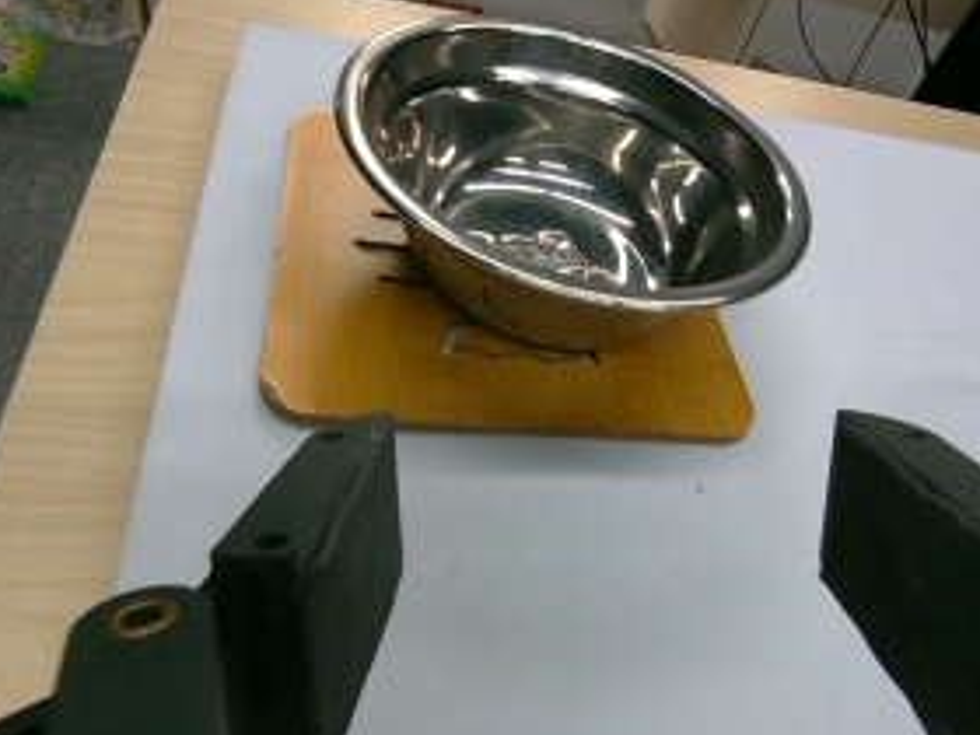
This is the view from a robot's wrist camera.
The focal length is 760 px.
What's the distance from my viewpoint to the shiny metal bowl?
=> approximately 0.260m
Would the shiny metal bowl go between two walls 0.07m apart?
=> no
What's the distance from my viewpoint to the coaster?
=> approximately 0.206m
